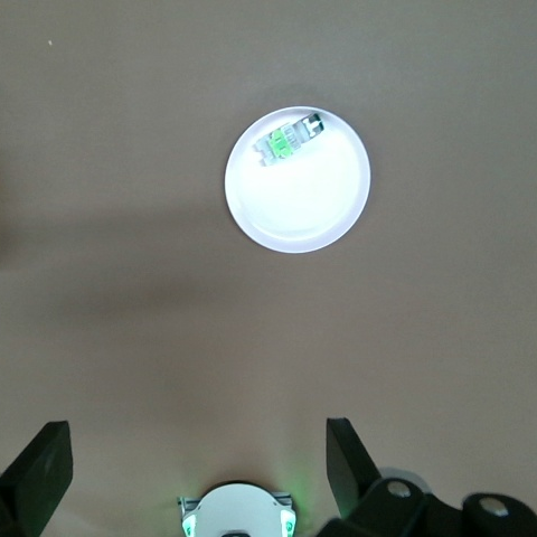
Planning a pinch grasp on the white plate: how wide is it? Use inches.
7.2 inches
